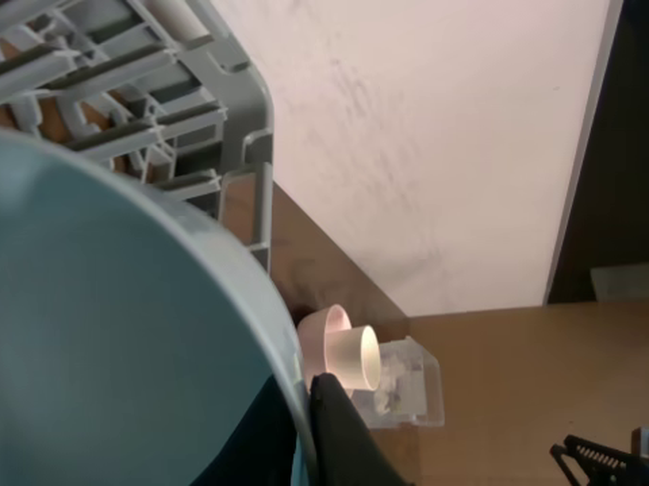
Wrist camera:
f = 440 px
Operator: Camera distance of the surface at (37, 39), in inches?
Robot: 9.7 in.
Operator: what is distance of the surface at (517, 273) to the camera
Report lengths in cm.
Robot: 97.1 cm.
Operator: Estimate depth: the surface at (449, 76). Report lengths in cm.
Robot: 41.2 cm.
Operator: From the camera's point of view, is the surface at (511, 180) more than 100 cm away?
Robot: No.
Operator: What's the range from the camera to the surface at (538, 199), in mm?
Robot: 653 mm.
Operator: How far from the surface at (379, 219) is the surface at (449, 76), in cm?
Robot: 30.0 cm.
